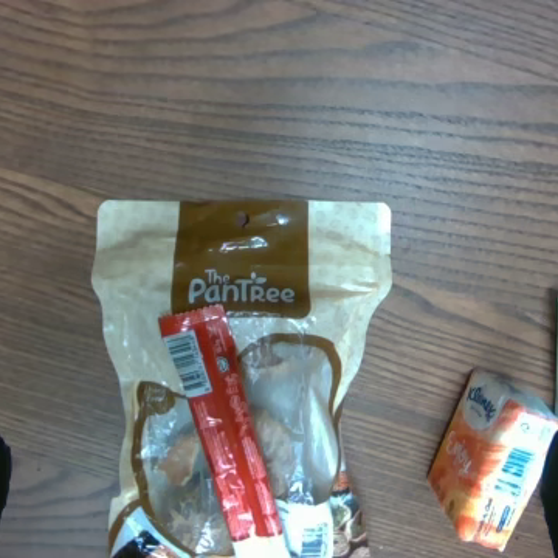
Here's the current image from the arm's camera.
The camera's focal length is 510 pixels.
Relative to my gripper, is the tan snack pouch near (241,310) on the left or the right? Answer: Left.
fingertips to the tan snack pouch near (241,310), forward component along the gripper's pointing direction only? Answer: 5.8 inches.
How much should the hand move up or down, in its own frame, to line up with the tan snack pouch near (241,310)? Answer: 2.1 inches down.
